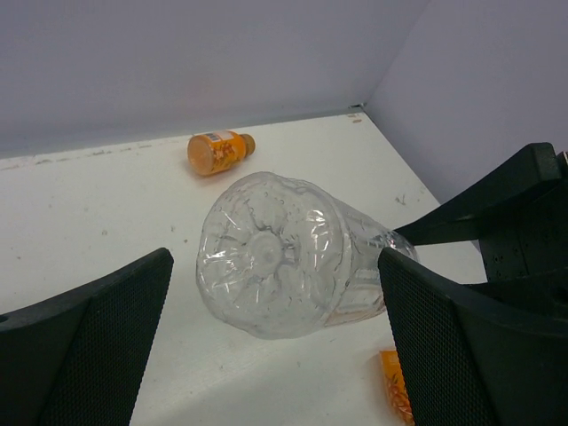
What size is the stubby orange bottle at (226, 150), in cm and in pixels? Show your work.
Physical size ≈ 12.1 cm
Edge pixels: (188, 157), (255, 145)
Size in the image = √((255 - 188)² + (157 - 145)²) = 68 px
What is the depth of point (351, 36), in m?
0.675
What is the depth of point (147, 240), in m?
0.485
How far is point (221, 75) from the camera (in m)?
0.599
